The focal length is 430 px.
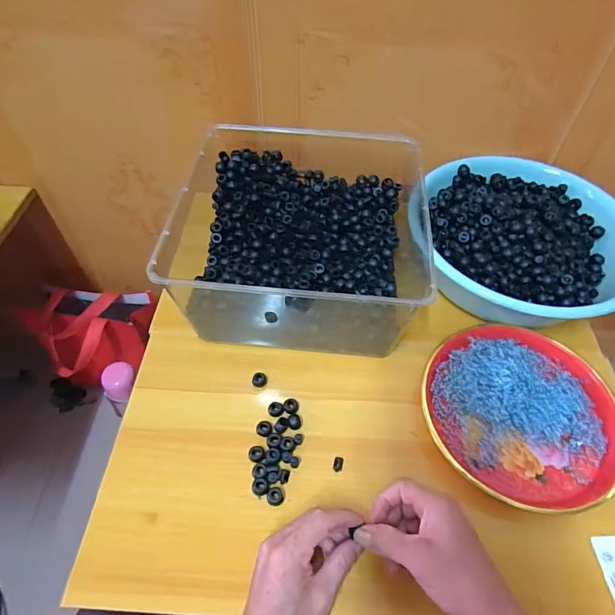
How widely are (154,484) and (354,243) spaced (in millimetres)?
394

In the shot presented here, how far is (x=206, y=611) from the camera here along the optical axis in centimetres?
40.7

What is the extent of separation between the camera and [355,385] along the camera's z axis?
53.0 cm

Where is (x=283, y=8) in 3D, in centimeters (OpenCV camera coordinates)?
(-2.7, -34.4, 49.3)

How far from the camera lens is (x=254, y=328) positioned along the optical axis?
1.772ft

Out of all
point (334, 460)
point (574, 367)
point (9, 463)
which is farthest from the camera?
point (9, 463)

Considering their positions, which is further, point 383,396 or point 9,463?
point 9,463

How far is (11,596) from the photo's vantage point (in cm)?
75.4

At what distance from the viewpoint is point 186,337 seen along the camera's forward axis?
1.770ft

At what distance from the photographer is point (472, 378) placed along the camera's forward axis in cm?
50.9

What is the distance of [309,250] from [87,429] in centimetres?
69.6

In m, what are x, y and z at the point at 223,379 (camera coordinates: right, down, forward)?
(-0.103, 0.089, 0.527)

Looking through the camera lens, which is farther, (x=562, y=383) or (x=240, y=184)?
(x=240, y=184)

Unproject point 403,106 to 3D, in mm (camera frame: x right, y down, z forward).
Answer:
(128, -269, 574)

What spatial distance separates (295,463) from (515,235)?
0.394 m

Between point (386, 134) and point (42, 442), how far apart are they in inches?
36.47

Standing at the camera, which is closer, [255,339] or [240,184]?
[255,339]

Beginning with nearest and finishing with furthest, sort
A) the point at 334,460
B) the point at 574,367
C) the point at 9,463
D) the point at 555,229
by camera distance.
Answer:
1. the point at 334,460
2. the point at 574,367
3. the point at 555,229
4. the point at 9,463

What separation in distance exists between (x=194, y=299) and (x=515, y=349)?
15.69 inches

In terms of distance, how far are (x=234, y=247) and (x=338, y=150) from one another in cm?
20.8

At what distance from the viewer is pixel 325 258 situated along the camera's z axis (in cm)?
61.4

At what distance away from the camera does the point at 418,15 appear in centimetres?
50.3

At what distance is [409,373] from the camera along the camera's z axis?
1.738ft
